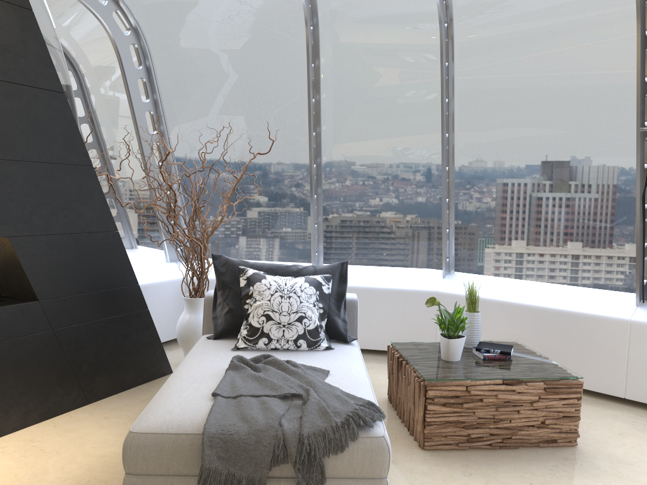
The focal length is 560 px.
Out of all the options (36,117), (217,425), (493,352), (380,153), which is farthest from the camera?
(380,153)

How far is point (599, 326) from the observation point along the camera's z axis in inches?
162

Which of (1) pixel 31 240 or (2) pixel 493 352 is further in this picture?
(2) pixel 493 352

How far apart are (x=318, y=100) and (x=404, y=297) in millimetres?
1947

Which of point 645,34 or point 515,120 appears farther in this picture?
point 515,120

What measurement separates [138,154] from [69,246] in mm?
1863

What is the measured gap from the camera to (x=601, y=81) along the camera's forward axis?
4080 millimetres

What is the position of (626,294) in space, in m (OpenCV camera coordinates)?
(2.40, 0.41, 4.43)

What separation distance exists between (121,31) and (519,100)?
345cm

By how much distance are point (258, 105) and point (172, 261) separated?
1791 millimetres

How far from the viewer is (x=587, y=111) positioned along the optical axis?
4.21 m

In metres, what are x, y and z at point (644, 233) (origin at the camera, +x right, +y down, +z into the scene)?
(2.28, -0.07, 3.98)

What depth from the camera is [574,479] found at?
293 centimetres

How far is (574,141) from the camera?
4.34 m

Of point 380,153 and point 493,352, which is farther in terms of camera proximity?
point 380,153

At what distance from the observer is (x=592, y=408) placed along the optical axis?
396 cm

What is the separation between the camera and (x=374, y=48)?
484 centimetres

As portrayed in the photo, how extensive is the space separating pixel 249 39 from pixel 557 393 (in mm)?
3766

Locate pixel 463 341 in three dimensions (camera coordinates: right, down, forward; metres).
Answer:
(0.89, 0.63, 3.57)

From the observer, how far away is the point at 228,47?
503cm

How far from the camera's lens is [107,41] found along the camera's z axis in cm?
484

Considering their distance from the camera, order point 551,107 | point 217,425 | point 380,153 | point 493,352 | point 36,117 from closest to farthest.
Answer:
1. point 217,425
2. point 36,117
3. point 493,352
4. point 551,107
5. point 380,153

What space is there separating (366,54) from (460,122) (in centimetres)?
102
